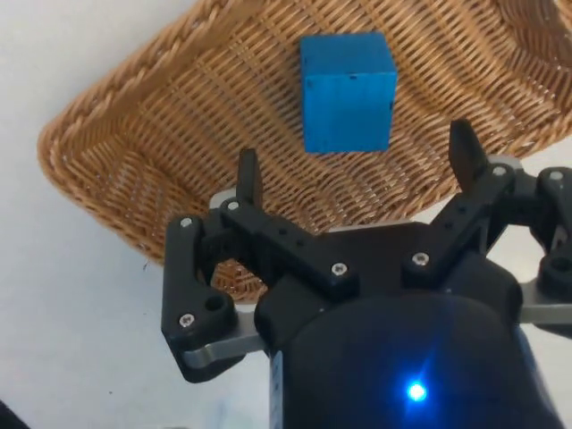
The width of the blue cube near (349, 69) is 5.1 centimetres.
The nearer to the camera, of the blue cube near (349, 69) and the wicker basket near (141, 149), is the blue cube.
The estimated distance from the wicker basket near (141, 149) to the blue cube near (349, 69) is 16.1 centimetres.
